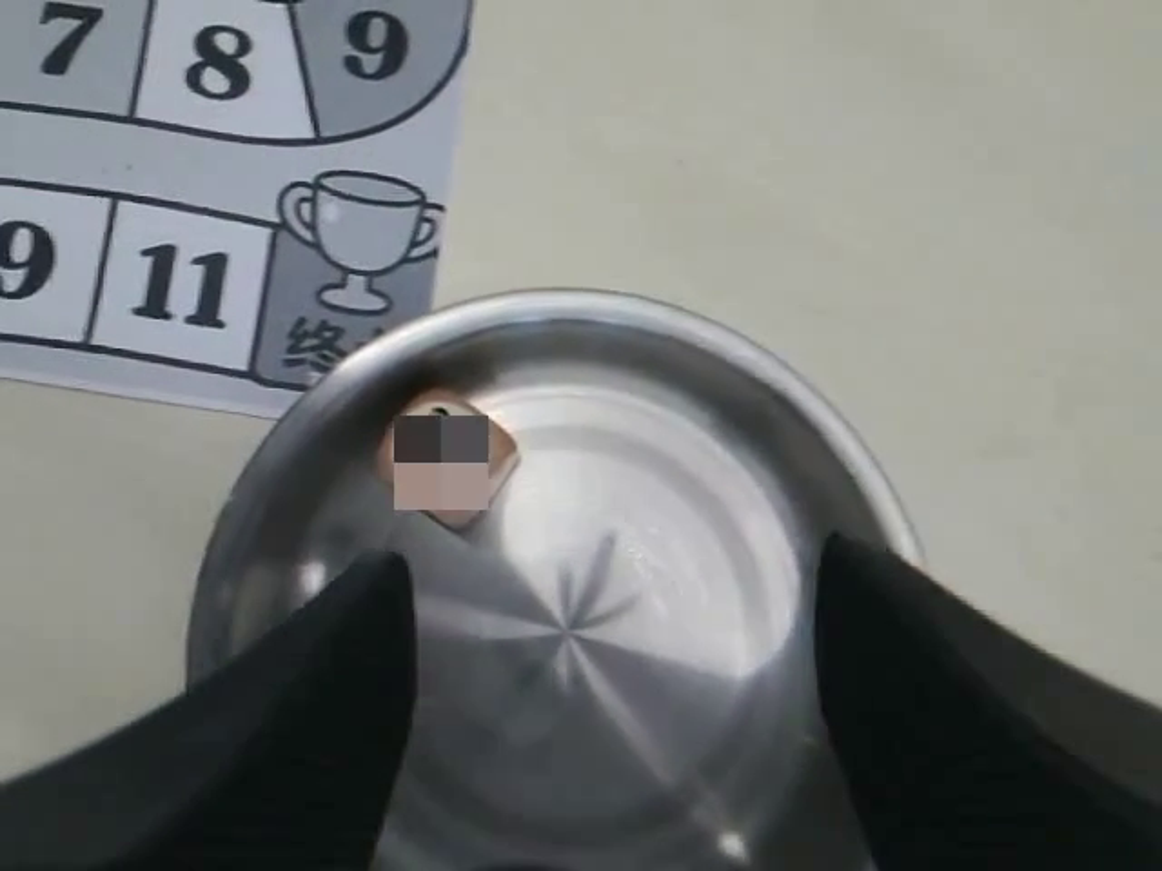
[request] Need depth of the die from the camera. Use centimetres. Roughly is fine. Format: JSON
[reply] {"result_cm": 23}
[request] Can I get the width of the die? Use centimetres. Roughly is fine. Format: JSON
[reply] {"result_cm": 3}
